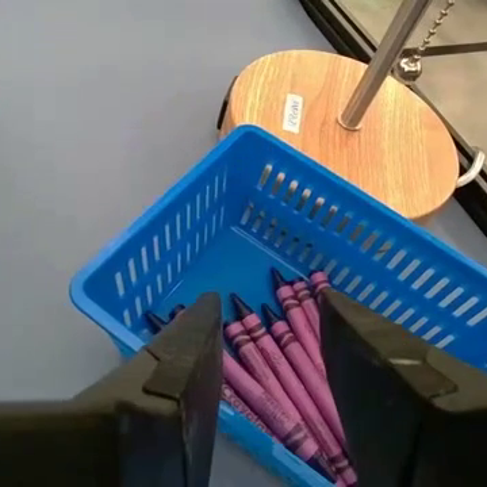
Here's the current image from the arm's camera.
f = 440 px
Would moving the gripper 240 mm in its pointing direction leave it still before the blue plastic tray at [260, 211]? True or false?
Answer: False.
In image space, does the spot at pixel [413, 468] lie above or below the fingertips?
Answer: Below.
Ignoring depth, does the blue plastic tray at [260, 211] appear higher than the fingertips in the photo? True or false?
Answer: True.
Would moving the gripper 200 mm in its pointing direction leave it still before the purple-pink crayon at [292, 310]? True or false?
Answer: False.
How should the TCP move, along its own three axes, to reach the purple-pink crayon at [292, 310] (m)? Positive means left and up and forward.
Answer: [-0.020, -0.045, 0.083]
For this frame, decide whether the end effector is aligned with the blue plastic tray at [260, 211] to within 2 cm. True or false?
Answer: True.
